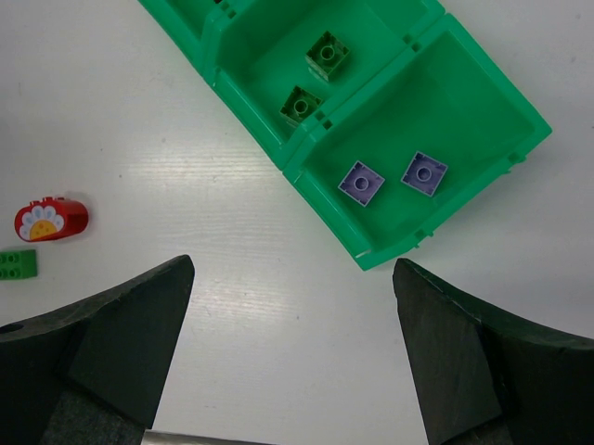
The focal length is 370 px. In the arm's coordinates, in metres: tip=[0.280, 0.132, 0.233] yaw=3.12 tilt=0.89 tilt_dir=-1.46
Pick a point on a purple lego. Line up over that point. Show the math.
Purple lego: at (362, 183)
Where the gripper would land: (337, 241)
Gap right in the picture ≈ 0.025 m
Gap up in the picture ≈ 0.056 m
Picture right, in the arm's axes = (cos(yaw), sin(yaw)) = (cos(3.12), sin(3.12)) = (-1.000, 0.022)
Picture up, in the arm's axes = (-sin(yaw), cos(yaw)) = (-0.022, -1.000)
Move = gap right * picture right + gap up * picture up = 0.025 * (-1.000, 0.022) + 0.056 * (-0.022, -1.000) = (-0.026, -0.055) m
New position = tip + move = (0.280, 0.132) + (-0.026, -0.055) = (0.254, 0.077) m
Length of the move = sqrt((-0.026)^2 + (-0.055)^2) = 0.061 m
Lined up before moving (within 0.02 m)? 0.061 >= 0.02, so no
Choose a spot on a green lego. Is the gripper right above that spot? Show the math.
Green lego: at (17, 264)
Where the gripper would land: (337, 241)
Gap right in the picture ≈ -0.350 m
Gap up in the picture ≈ -0.029 m
Picture right, in the arm's axes = (cos(yaw), sin(yaw)) = (cos(3.12), sin(3.12)) = (-1.000, 0.022)
Picture up, in the arm's axes = (-sin(yaw), cos(yaw)) = (-0.022, -1.000)
Move = gap right * picture right + gap up * picture up = -0.350 * (-1.000, 0.022) + (-0.029) * (-0.022, -1.000) = (0.351, 0.021) m
New position = tip + move = (0.280, 0.132) + (0.351, 0.021) = (0.631, 0.153) m
Length of the move = sqrt(0.351^2 + 0.021^2) = 0.352 m
Lined up (within 0.02 m)? 0.352 >= 0.02, so no
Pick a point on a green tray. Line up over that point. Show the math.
Green tray: at (415, 87)
Where the gripper would land: (337, 241)
Gap right in the picture ≈ 0.074 m
Gap up in the picture ≈ 0.145 m
Picture right, in the arm's axes = (cos(yaw), sin(yaw)) = (cos(3.12), sin(3.12)) = (-1.000, 0.022)
Picture up, in the arm's axes = (-sin(yaw), cos(yaw)) = (-0.022, -1.000)
Move = gap right * picture right + gap up * picture up = 0.074 * (-1.000, 0.022) + 0.145 * (-0.022, -1.000) = (-0.077, -0.143) m
New position = tip + move = (0.280, 0.132) + (-0.077, -0.143) = (0.203, -0.011) m
Length of the move = sqrt((-0.077)^2 + (-0.143)^2) = 0.162 m
Lined up before moving (within 0.02 m)? 0.162 >= 0.02, so no
